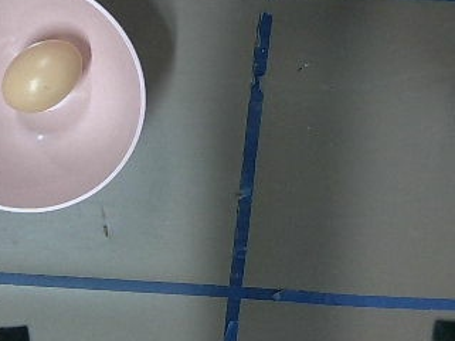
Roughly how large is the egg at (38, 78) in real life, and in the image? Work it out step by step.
True size ~ 5.5 cm
Edges: (11, 106), (72, 46)
Size in the image = sqrt((72 - 11)**2 + (106 - 46)**2) = 86 px
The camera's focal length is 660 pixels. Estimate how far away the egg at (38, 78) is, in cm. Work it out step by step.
Depth = focal length * true size / size in the image = 660 * 5.5 / 86 = 42.2 cm
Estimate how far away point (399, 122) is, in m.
0.477
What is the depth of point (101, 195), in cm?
48.9
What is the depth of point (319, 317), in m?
0.514
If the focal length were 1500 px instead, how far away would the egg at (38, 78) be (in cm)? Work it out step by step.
Depth = focal length * true size / size in the image = 1500 * 5.5 / 86 = 95.9 cm
